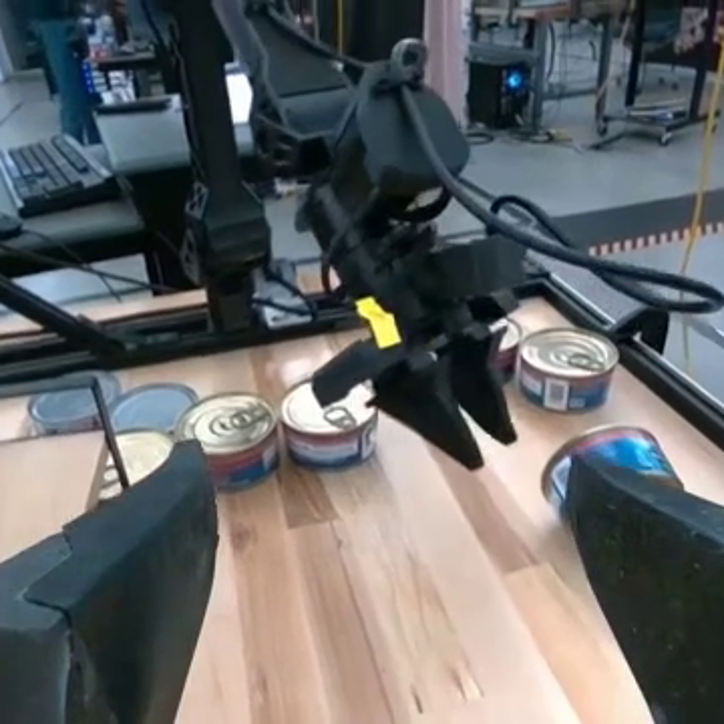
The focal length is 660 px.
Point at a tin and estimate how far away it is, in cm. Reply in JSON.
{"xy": [332, 431], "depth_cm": 53.1}
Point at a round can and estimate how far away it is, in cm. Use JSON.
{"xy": [568, 358], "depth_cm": 59.0}
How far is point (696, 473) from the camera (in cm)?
51.2
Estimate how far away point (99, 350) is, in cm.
70.3
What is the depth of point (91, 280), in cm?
96.5
